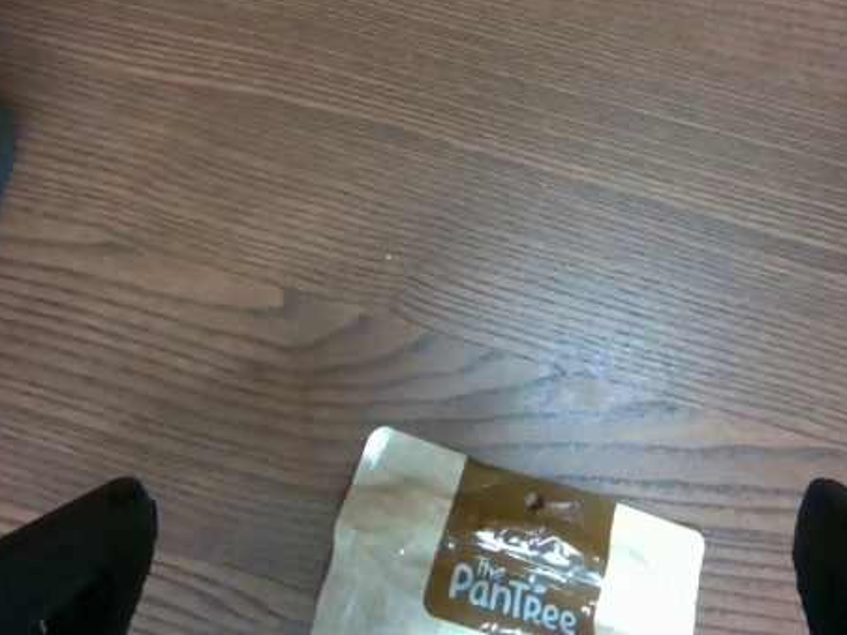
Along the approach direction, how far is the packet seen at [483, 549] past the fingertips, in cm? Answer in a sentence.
Counting only the direction the gripper points, the packet seen at [483, 549] is ahead of the jaw tips by 10.8 cm.
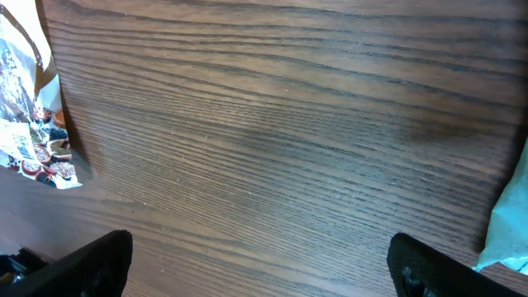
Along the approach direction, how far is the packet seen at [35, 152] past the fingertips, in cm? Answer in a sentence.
Counting only the direction the gripper points, the packet seen at [35, 152] is ahead of the jaw tips by 12.2 cm.
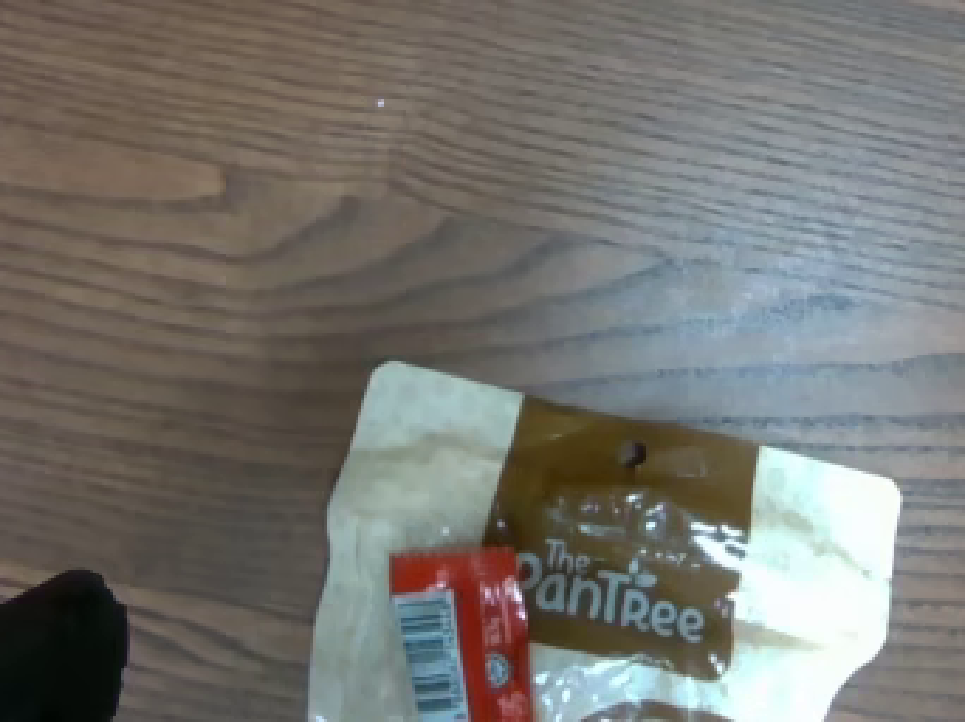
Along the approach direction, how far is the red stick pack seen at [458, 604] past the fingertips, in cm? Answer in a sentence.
Counting only the direction the gripper points, the red stick pack seen at [458, 604] is ahead of the jaw tips by 10.2 cm.
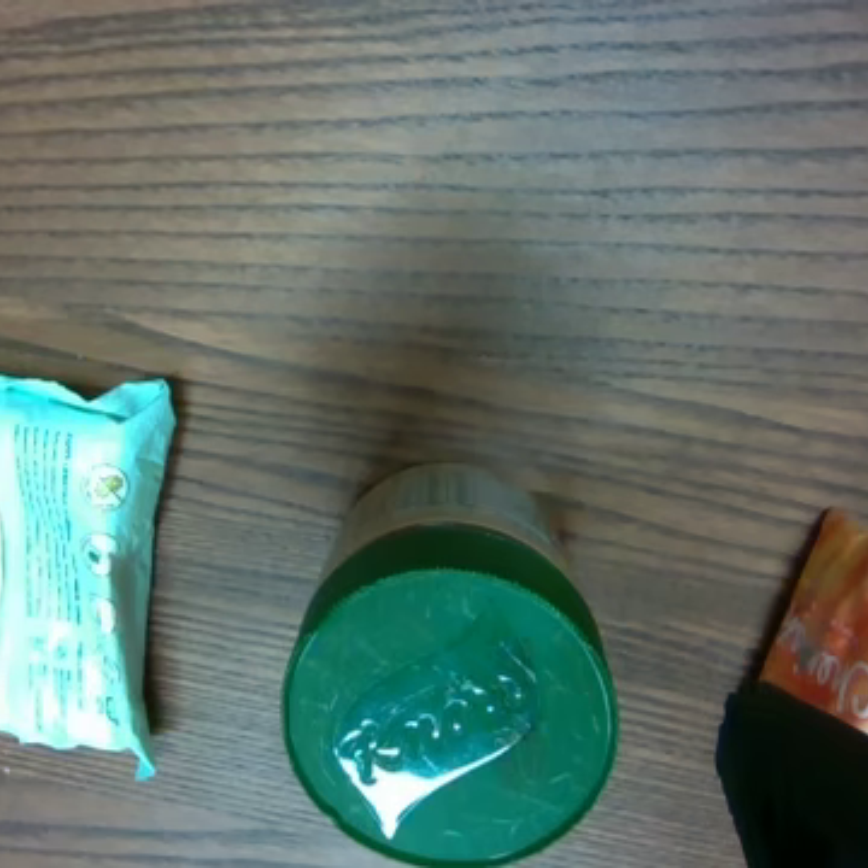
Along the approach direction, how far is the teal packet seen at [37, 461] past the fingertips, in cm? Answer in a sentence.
Counting only the direction the gripper points, the teal packet seen at [37, 461] is ahead of the jaw tips by 11.9 cm.
